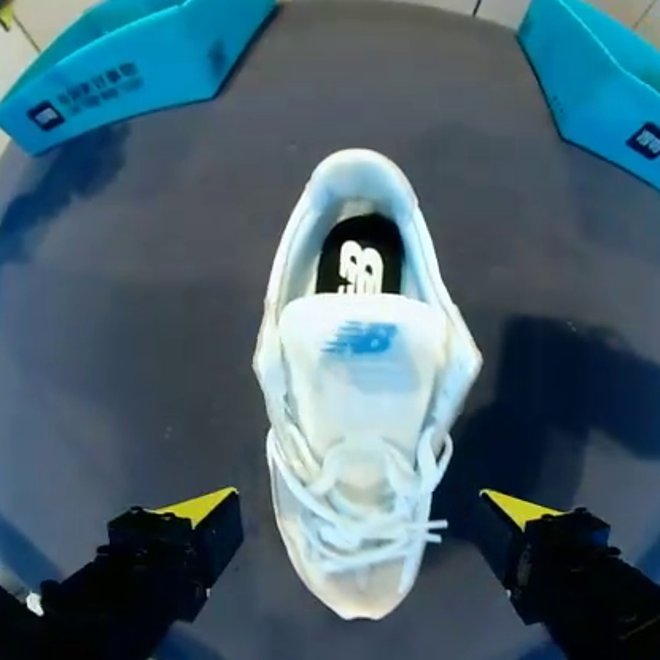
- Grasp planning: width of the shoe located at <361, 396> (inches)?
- 3.7 inches
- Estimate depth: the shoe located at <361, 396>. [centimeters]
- 14.2 centimeters
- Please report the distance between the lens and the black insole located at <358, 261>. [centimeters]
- 20.4 centimeters
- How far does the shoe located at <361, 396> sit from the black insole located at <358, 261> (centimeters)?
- 10.2 centimeters
